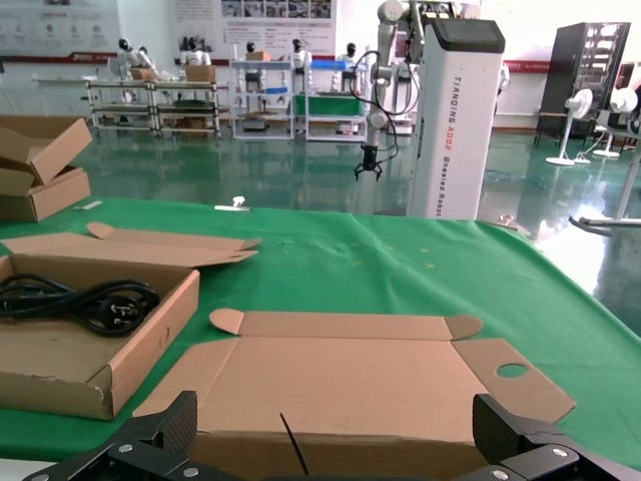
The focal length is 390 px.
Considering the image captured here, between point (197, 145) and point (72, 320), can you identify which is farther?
point (197, 145)

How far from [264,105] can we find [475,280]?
14.872 ft

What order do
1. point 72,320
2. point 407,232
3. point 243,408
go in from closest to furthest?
1. point 243,408
2. point 72,320
3. point 407,232

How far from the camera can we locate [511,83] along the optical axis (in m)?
4.69

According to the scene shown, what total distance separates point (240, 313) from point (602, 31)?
5.07 metres

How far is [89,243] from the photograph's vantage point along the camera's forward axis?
584 mm

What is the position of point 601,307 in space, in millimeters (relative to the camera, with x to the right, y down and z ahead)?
(366, 85, 508)

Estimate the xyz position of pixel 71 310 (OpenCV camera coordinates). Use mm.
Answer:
(-281, 76, 436)

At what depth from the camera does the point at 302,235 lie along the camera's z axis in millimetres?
705

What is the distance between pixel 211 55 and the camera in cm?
483.5

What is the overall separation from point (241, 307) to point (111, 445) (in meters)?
0.39

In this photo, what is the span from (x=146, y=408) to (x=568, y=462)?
11.49 inches

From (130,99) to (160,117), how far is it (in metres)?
0.39

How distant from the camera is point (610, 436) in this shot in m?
0.31

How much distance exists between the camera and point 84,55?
14.880 ft

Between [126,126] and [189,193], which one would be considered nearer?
[189,193]

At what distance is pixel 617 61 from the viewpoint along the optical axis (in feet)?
13.12

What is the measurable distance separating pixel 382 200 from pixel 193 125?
294.7cm

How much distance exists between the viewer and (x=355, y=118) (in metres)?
4.47

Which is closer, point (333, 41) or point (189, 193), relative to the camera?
point (189, 193)

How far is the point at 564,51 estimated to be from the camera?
423.9cm

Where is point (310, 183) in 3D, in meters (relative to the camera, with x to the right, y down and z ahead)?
(-0.091, -0.463, 3.133)

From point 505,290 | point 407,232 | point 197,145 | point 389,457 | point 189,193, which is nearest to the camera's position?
point 389,457
